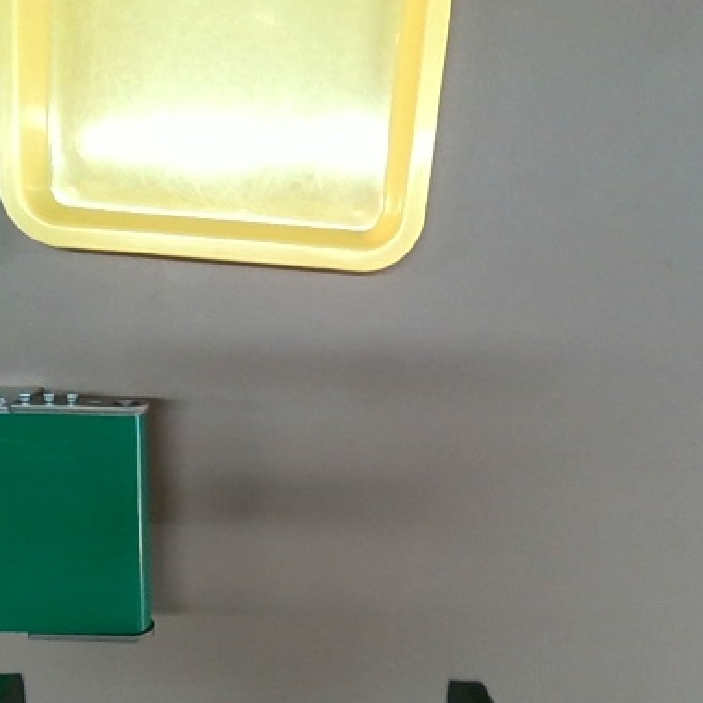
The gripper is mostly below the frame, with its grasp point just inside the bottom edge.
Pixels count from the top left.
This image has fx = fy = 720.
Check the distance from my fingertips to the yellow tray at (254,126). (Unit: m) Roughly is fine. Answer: ~0.39 metres.
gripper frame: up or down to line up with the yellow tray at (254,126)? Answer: Up.
